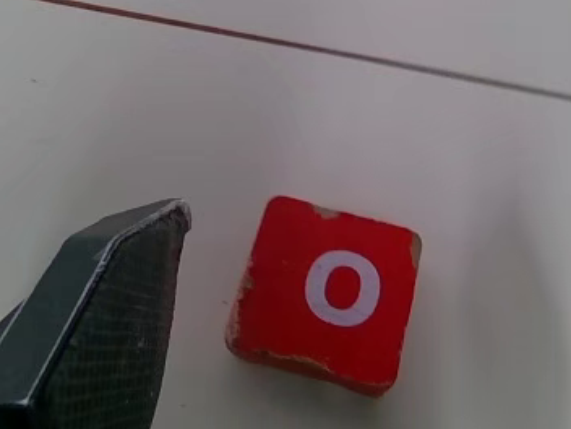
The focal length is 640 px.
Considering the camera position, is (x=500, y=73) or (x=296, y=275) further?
(x=500, y=73)

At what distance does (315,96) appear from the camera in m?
0.14

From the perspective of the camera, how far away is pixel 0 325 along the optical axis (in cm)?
6.7

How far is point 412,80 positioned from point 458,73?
12mm

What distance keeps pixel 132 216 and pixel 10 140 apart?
0.187ft

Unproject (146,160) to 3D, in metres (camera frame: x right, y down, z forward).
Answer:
(-0.029, -0.011, 0.134)

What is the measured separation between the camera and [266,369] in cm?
11.7

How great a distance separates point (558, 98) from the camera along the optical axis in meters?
0.15

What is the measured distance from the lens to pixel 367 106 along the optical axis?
145mm

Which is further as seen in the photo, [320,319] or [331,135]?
[331,135]

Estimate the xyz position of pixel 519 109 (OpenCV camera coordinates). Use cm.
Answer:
(5.6, -2.5, 14.9)

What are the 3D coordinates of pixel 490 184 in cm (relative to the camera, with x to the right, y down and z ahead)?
(4.5, -0.7, 13.9)

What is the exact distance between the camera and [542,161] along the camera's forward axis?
14.3 cm

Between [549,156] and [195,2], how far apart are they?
0.298 feet

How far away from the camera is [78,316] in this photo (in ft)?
0.22

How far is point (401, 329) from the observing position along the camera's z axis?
11.2 centimetres

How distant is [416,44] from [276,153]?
0.05m

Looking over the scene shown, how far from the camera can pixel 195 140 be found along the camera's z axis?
0.14 metres

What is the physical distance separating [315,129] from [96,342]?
8.3 centimetres
